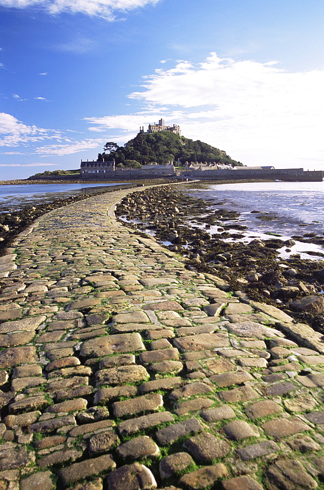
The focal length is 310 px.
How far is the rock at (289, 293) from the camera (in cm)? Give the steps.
Edges: (277, 292), (299, 292)
Actual span ≈ 35.0 cm
Apparent span = 299 − 277 = 22 px
Depth = focal length × actual span / apparent span = 310 × 35.0 / 22 = 493.2 cm
